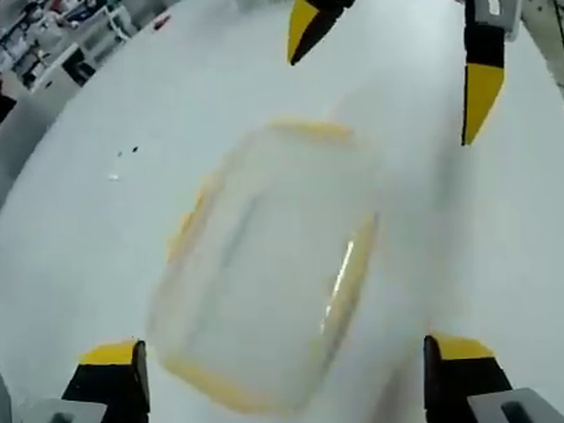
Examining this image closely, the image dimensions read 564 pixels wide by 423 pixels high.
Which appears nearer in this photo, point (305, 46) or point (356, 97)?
point (305, 46)

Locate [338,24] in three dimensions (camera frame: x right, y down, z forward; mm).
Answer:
(96, -323, 393)

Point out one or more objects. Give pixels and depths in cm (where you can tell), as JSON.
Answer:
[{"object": "clear plastic food container", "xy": [259, 258]}, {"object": "white table", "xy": [514, 239], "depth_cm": 17.3}]

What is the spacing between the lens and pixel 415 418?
0.138 metres

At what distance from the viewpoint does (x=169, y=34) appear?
0.607 meters

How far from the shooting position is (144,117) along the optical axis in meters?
0.403

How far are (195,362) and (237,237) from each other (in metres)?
0.117

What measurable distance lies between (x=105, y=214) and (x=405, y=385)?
382 mm

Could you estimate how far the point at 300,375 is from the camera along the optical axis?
0.176m

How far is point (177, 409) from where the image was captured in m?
0.181

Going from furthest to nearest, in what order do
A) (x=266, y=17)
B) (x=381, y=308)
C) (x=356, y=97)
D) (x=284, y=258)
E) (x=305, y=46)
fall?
(x=266, y=17) > (x=356, y=97) > (x=284, y=258) > (x=381, y=308) > (x=305, y=46)

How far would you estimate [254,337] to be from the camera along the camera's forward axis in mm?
198

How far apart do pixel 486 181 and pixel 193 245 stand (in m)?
0.284

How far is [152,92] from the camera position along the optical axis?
17.36 inches

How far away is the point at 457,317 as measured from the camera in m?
0.164

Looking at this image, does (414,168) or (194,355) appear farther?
(414,168)

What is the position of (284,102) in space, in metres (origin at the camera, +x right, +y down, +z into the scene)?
(0.003, -0.131, 0.317)

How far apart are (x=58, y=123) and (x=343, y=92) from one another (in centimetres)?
81.6
